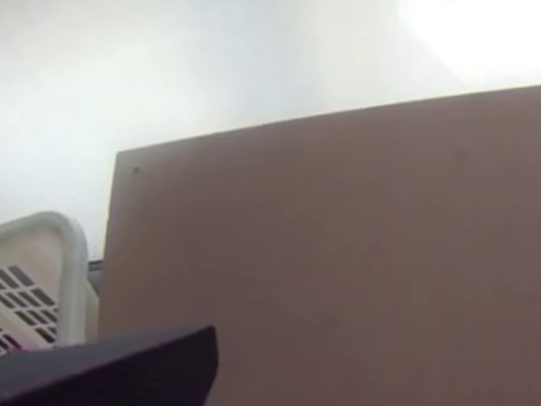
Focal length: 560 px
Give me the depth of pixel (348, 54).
It's roughly 611 mm from the lens.

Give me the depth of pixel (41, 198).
It's roughly 809 mm from the lens.

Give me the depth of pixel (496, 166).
It's roughly 429 mm from the lens.

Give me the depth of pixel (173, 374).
It's roughly 93 mm from the lens.

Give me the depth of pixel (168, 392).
It's roughly 92 mm from the lens.

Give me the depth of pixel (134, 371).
It's roughly 81 mm from the lens.

